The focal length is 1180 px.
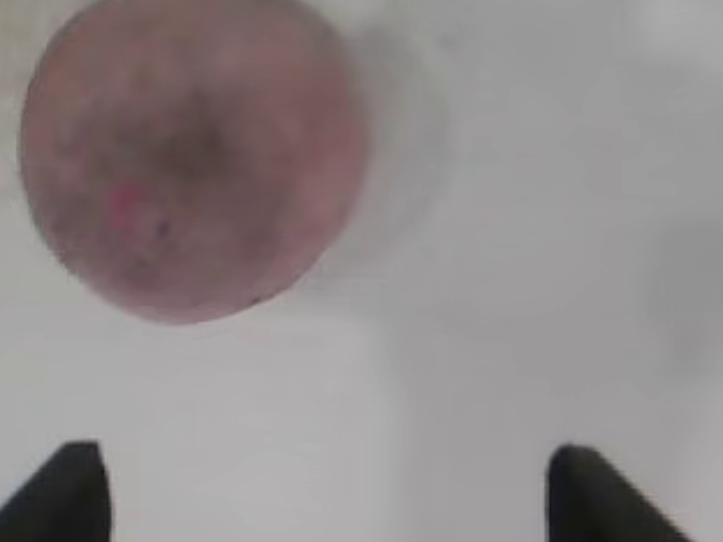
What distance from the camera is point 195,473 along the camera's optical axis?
258 mm

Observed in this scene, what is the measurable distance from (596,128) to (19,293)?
0.12 metres

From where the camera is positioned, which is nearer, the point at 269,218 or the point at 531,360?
the point at 269,218

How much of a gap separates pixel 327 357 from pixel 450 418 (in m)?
0.03

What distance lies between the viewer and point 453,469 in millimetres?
252

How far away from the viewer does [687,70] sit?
0.22 meters

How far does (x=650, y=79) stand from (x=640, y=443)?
0.07m

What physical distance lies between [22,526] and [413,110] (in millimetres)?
144

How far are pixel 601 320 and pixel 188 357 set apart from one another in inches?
3.35

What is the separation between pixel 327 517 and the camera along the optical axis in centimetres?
25.9

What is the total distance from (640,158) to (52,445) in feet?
0.45

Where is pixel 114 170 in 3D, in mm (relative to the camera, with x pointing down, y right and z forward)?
(-16, -40, 191)

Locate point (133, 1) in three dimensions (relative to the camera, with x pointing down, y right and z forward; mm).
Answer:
(-47, -40, 206)

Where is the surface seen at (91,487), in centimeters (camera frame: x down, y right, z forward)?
(2.0, -2.5, 11.1)

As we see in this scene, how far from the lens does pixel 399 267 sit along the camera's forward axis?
239 millimetres

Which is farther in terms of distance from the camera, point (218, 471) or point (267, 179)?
point (218, 471)

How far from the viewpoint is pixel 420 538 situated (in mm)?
258

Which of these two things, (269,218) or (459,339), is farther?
(459,339)

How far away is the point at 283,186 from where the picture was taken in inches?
7.64

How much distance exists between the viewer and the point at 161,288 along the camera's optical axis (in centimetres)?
19.8

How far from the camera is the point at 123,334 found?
24.9cm
